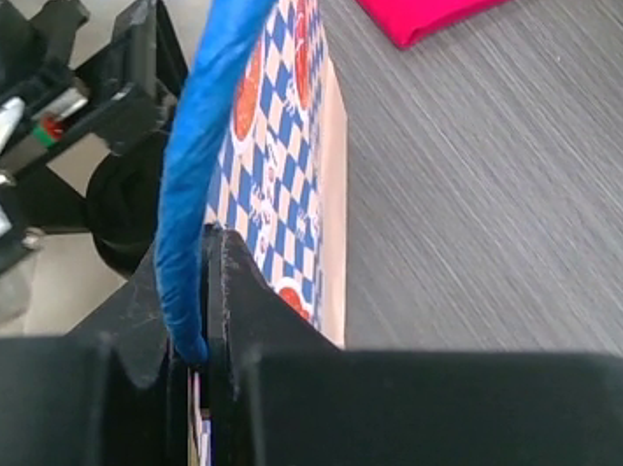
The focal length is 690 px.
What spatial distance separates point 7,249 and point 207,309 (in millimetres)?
100

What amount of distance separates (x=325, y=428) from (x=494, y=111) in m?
0.477

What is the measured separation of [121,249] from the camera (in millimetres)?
329

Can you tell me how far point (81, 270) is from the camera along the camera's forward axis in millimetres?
429

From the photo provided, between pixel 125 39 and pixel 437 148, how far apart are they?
28.4 centimetres

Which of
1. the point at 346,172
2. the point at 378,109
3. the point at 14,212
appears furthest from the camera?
the point at 378,109

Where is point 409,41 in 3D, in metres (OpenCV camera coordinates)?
(0.068, -0.135, 0.484)

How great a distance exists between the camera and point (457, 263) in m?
0.454

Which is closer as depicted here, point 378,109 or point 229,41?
point 229,41

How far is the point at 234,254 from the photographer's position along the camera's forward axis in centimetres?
12.4

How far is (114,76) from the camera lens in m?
0.214

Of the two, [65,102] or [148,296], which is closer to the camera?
[148,296]

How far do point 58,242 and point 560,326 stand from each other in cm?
31.8

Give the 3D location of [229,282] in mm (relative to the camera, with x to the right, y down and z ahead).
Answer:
(-13, 8, 108)

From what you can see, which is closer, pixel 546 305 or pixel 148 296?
pixel 148 296

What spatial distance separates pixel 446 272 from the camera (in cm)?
45.3

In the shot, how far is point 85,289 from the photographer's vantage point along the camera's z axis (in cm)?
42.7

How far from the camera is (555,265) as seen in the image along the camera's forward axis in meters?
0.459

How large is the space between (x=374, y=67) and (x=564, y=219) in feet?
0.525

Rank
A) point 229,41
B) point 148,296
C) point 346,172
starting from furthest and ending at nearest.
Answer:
point 346,172 > point 148,296 > point 229,41

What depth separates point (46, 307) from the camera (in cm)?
42.2

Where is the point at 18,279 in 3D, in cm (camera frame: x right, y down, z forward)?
(-8.1, 1.3, 18.4)

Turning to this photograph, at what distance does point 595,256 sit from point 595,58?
0.473 feet
